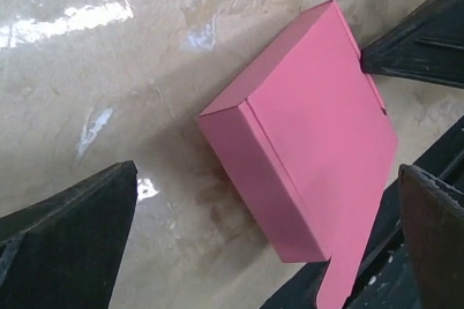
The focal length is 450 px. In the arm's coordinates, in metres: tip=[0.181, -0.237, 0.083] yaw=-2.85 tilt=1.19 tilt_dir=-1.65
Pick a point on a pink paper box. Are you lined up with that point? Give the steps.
Pink paper box: at (299, 130)
Spot straight below the gripper: (157, 178)
Offset right in the picture ≈ 0.045 m
Offset up in the picture ≈ 0.021 m
Picture right, in the arm's axes = (cos(yaw), sin(yaw)) = (cos(-2.85), sin(-2.85)) = (-0.958, -0.287)
Picture up, in the arm's axes = (-sin(yaw), cos(yaw)) = (0.287, -0.958)
Move = offset right * picture right + offset up * picture up = 0.045 * (-0.958, -0.287) + 0.021 * (0.287, -0.958) = (-0.037, -0.033) m
Goal = tip + move = (0.181, -0.237) + (-0.037, -0.033) = (0.144, -0.270) m
Distance to move = sqrt((-0.037)^2 + (-0.033)^2) = 0.050 m
Lined up (within 0.02 m)? 0.050 >= 0.02, so no
